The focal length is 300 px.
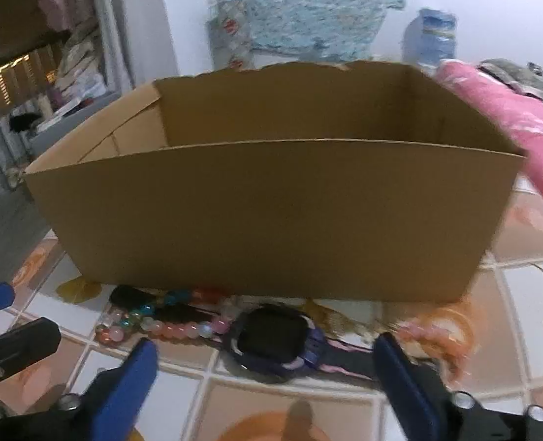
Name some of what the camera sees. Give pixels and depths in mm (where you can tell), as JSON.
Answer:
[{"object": "purple watch", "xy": [274, 341], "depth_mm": 159}, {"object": "multicolour bead bracelet", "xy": [163, 321]}, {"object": "pink bead bracelet", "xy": [429, 333]}, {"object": "open cardboard box", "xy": [266, 210], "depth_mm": 154}]

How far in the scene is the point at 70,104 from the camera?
1294mm

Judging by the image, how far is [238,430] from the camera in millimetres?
129

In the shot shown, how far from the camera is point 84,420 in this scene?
5.4cm

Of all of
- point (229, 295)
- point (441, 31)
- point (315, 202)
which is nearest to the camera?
point (315, 202)

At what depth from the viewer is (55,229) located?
189 mm

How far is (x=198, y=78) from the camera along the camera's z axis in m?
0.33

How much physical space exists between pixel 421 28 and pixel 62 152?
7.121 ft

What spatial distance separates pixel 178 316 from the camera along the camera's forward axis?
0.19 meters

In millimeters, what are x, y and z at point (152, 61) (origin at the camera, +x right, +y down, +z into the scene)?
(-727, -1030, 1629)

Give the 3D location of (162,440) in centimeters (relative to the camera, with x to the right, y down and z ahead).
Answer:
(-5.9, 11.7, 12.4)

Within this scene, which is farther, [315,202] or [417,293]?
[417,293]

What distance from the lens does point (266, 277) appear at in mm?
187

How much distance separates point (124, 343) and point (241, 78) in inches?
11.58

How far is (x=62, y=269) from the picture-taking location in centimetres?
24.0

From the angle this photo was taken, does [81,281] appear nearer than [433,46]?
Yes

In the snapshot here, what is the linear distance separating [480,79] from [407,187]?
0.71 meters

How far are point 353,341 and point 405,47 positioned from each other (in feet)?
7.22
